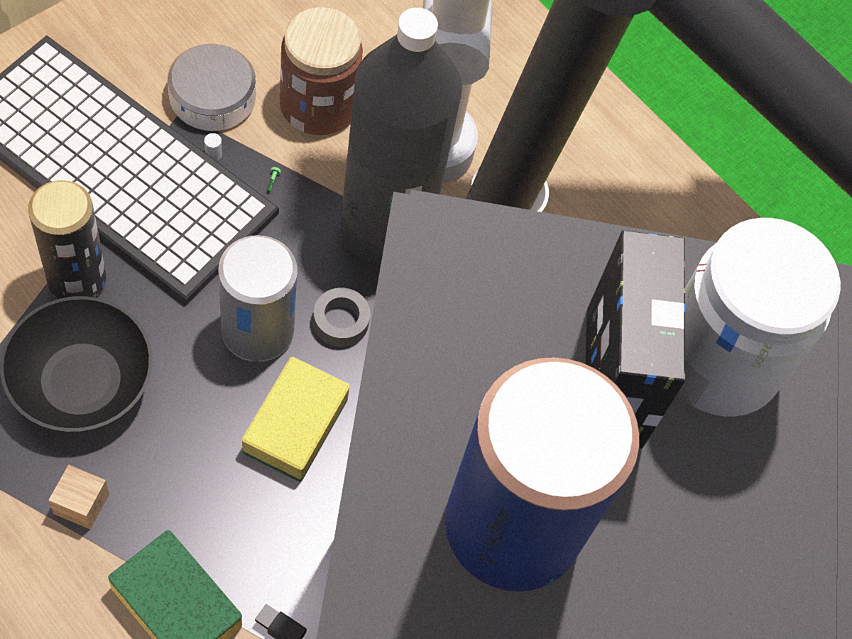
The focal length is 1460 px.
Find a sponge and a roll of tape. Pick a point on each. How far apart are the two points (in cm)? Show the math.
Sponge: pixel (295, 419), depth ~ 126.2 cm
Roll of tape: pixel (347, 302), depth ~ 134.2 cm
Difference across the image ~ 11.0 cm
Depth difference = 134.2 - 126.2 = 8.0 cm
Total distance = sqrt(difference across the image**2 + depth difference**2) = sqrt(11.0**2 + 8.0**2) = 13.6 cm
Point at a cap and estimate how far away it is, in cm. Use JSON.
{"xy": [213, 146], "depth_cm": 138.7}
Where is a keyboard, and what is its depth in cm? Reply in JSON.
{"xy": [125, 168], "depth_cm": 137.9}
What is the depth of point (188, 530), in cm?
124.1
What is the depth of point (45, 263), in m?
1.266
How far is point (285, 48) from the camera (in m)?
1.362
